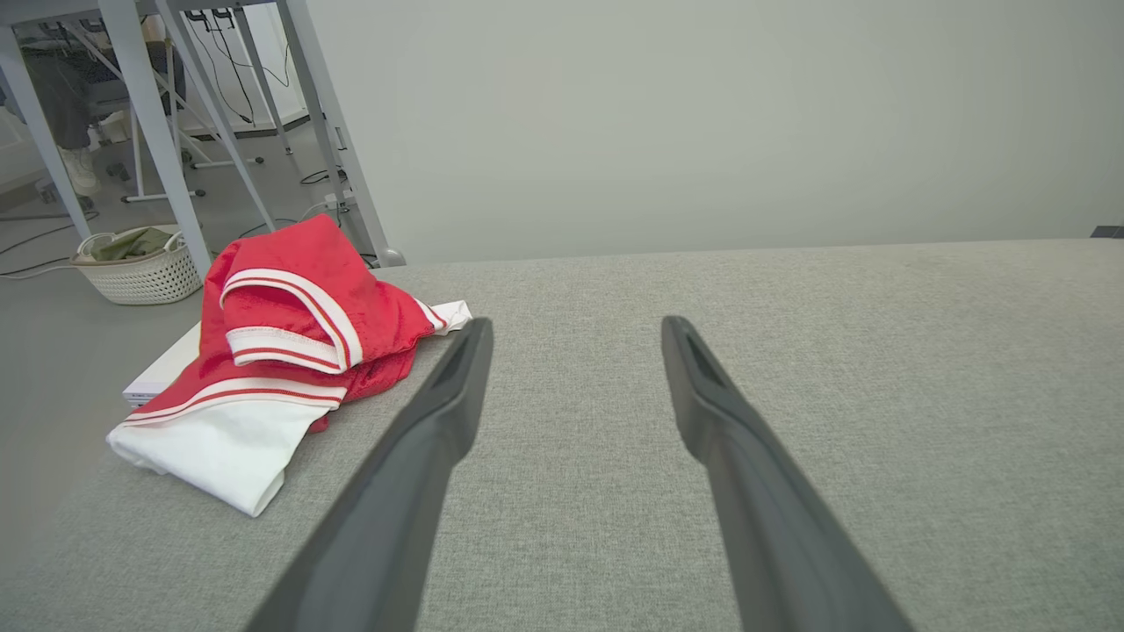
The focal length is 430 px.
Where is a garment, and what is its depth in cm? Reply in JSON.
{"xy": [310, 327], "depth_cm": 28.8}
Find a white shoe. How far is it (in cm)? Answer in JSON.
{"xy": [83, 190], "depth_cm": 177.3}
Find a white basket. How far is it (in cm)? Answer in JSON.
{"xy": [150, 279], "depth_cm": 108.3}
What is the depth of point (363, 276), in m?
0.332
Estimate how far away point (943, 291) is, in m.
0.365
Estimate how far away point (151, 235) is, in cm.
113.1
